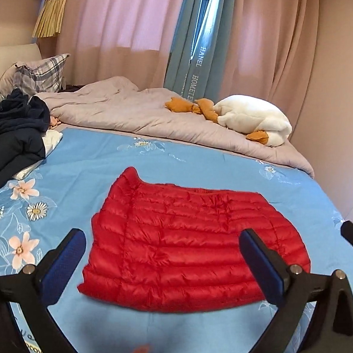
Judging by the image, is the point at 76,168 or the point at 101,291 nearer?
the point at 101,291

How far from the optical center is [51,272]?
0.198ft

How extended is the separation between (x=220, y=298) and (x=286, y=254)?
169 mm

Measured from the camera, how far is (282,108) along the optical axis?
4.632 feet

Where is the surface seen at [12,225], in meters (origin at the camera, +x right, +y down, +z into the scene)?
(-0.357, 0.108, 0.268)

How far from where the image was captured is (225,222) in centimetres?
33.2

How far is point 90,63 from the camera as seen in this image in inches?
46.87

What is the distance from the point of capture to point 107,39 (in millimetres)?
1096

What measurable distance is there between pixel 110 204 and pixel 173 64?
1331mm

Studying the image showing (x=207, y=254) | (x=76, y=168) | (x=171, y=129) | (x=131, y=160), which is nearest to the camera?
(x=207, y=254)

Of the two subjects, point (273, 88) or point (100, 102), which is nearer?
point (100, 102)

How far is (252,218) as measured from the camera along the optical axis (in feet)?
1.142

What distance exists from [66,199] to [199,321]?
15.44 inches

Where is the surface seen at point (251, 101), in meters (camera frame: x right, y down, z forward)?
(0.423, -0.413, 0.902)

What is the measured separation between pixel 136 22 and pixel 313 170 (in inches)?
64.51

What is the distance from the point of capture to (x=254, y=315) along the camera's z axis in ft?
0.799

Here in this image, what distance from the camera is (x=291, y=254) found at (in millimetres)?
289
